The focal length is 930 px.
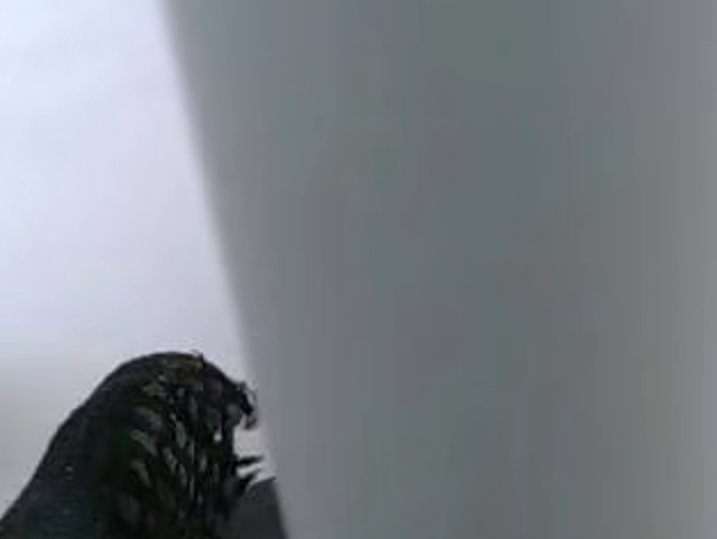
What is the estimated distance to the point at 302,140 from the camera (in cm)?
5.8

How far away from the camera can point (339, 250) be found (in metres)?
0.060

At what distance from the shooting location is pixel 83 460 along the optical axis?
0.071m

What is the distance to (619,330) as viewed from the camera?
0.199 feet

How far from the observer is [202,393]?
0.087 m

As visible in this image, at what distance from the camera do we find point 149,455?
0.074 metres

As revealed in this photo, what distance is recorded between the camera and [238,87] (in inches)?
2.34

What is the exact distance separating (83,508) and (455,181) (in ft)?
0.118

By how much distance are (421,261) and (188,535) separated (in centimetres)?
3.3

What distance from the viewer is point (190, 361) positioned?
9.0 centimetres

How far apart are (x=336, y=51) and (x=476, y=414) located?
0.083 feet

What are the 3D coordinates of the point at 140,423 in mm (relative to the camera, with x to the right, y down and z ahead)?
(-18, 13, 77)

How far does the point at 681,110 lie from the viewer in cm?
5.7

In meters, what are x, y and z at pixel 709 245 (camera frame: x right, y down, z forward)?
(0.023, -0.001, 0.060)

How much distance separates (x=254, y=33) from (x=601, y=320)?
28mm

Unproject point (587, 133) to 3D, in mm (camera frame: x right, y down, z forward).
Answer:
(14, -8, 56)
